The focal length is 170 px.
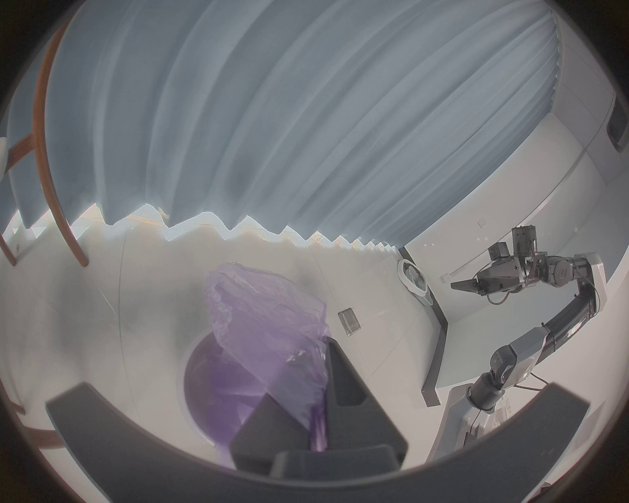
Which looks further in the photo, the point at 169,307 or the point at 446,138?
the point at 446,138

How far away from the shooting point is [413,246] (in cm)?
190.4

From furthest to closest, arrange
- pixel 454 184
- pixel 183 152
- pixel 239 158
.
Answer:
pixel 454 184, pixel 239 158, pixel 183 152

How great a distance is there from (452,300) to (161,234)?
2.46 m

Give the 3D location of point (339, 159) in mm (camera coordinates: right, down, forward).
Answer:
(82, -309, 520)

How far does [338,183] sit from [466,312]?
2035mm

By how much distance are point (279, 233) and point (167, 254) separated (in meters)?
0.46

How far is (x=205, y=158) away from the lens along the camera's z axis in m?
0.38

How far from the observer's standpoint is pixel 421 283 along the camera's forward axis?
165.2 cm

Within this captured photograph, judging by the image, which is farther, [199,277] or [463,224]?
[463,224]

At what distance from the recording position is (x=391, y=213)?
41.84 inches

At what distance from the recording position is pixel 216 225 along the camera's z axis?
24.50 inches

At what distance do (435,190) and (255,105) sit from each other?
3.846ft

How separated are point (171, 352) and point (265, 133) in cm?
62.0

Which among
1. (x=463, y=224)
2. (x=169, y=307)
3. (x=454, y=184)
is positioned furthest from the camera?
(x=463, y=224)

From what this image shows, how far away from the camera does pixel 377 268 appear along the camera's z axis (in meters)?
1.31

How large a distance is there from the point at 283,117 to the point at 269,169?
6.59 inches

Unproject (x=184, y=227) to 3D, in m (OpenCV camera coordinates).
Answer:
(-0.471, -0.090, 0.522)

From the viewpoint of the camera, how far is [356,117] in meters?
0.43

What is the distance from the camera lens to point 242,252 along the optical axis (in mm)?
633

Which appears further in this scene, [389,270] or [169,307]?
[389,270]

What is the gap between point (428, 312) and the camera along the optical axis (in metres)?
1.58

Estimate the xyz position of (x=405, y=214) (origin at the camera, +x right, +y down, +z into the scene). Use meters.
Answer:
(0.653, -0.274, 1.127)
